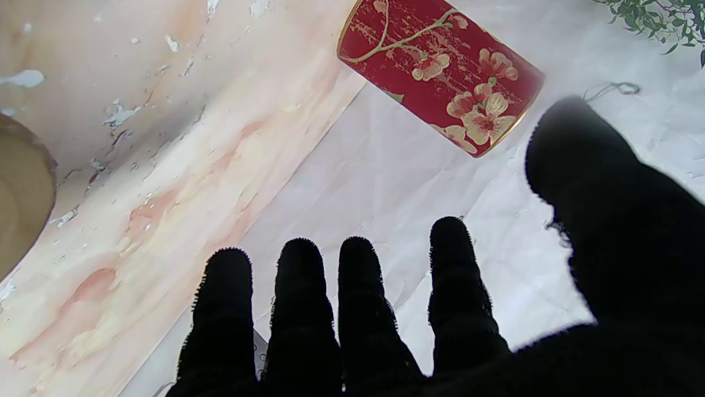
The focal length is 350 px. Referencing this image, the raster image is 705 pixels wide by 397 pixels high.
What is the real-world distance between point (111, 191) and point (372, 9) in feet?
0.81

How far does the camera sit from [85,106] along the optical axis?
0.431ft

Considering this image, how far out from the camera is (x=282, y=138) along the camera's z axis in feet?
1.21

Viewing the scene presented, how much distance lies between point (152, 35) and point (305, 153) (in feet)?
1.15

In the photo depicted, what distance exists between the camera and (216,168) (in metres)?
0.27

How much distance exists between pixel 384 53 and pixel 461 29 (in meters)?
0.07

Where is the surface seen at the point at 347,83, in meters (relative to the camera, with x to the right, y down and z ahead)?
(-0.007, -0.150, 0.454)

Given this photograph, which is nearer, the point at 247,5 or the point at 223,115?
the point at 247,5

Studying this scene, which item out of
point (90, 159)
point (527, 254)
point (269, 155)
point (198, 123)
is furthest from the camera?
point (527, 254)

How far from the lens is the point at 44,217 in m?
0.12

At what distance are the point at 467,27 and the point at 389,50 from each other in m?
0.07

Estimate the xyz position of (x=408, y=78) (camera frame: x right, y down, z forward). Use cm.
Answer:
(5.1, -10.9, 31.4)

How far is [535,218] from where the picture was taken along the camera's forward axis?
50.3cm

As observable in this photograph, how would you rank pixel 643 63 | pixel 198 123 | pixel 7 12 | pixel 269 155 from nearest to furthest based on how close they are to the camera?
pixel 7 12 < pixel 198 123 < pixel 269 155 < pixel 643 63

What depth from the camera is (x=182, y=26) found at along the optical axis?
5.78 inches

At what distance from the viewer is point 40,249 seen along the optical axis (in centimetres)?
16.0

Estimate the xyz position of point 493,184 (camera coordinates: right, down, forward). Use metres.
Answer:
(0.211, -0.021, 0.518)

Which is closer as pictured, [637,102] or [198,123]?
[198,123]

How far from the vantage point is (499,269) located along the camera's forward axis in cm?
49.2

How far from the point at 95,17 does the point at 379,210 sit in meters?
0.41

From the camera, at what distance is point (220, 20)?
0.541ft

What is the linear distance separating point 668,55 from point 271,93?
0.74 m
